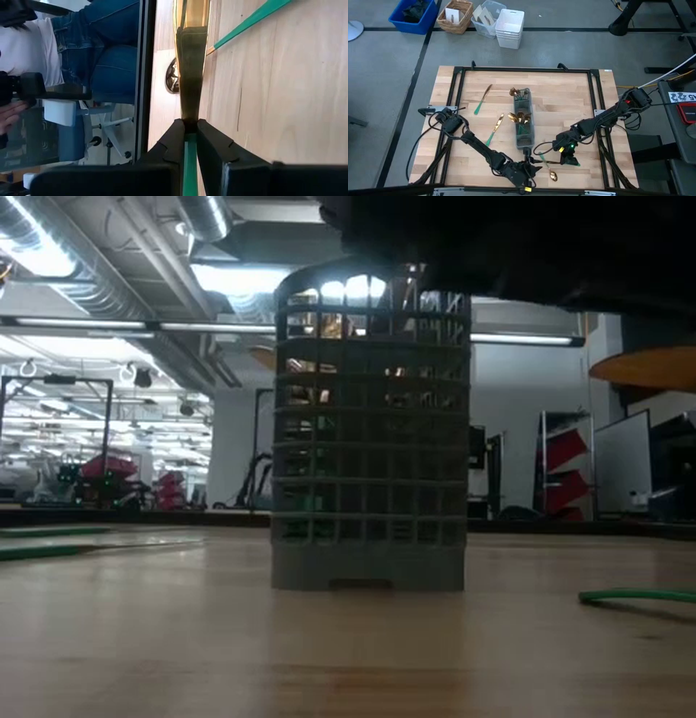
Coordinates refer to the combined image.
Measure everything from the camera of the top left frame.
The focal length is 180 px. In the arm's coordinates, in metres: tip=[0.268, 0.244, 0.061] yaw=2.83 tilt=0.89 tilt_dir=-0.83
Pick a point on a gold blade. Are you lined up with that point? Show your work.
Gold blade: pixel (191, 81)
Spot straight below the gripper: (237, 120)
Gap right in the picture ~ 0.014 m (as if seen from straight overhead; perspective puts the point's pixel left of the landing spot)
Gap up in the picture ~ 0.025 m
Picture right, in the arm's axes = (cos(yaw), sin(yaw)) = (cos(2.83), sin(2.83)) = (-0.952, 0.307)
Picture up, in the arm's axes = (-sin(yaw), cos(yaw)) = (-0.307, -0.952)
Move = gap right * picture right + gap up * picture up = 0.014 * (-0.952, 0.307) + 0.025 * (-0.307, -0.952) = (-0.021, -0.020) m
Goal = tip + move = (0.268, 0.244) + (-0.021, -0.020) = (0.247, 0.224) m
Distance to move = sqrt((-0.021)**2 + (-0.020)**2) = 0.029 m
Lined up (within 0.02 m)? 0.029 >= 0.02, so no
